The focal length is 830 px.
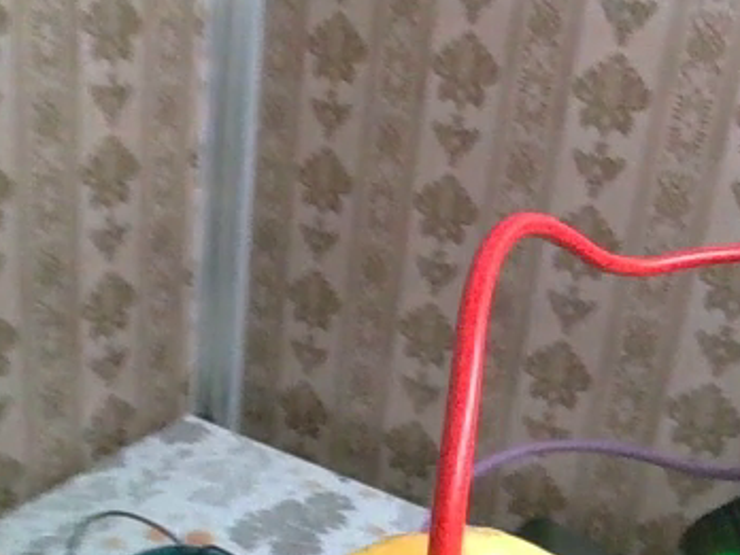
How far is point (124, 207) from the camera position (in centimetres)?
82.8

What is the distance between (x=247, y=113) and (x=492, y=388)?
388mm

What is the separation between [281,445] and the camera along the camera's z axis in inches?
39.22

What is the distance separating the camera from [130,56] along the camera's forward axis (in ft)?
2.57

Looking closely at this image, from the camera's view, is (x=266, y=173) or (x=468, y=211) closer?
(x=468, y=211)

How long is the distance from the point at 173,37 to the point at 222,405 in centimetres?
42.8

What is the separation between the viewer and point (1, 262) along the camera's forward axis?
0.72 m

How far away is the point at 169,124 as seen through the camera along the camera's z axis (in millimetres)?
850

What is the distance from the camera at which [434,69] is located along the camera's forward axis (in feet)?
2.58

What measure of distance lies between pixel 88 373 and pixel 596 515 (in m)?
0.52

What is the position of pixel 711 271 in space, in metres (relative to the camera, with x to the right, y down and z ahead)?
(0.297, -0.006, 0.700)

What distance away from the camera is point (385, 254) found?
0.86 m

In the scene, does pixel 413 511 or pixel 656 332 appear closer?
pixel 656 332

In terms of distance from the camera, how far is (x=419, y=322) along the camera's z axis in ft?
2.82

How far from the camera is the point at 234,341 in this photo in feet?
3.21

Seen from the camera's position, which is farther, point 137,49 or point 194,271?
point 194,271

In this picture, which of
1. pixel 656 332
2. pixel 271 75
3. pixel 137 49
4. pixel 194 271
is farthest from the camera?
pixel 194 271

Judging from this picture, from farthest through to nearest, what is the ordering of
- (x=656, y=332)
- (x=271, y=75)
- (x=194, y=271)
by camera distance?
(x=194, y=271) > (x=271, y=75) > (x=656, y=332)

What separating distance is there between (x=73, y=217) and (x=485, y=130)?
15.28 inches

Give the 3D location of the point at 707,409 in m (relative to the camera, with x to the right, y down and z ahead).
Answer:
(0.305, 0.119, 0.729)

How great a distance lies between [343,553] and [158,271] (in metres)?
0.35

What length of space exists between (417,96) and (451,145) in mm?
58

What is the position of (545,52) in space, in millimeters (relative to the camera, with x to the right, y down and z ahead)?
(157, -201, 729)
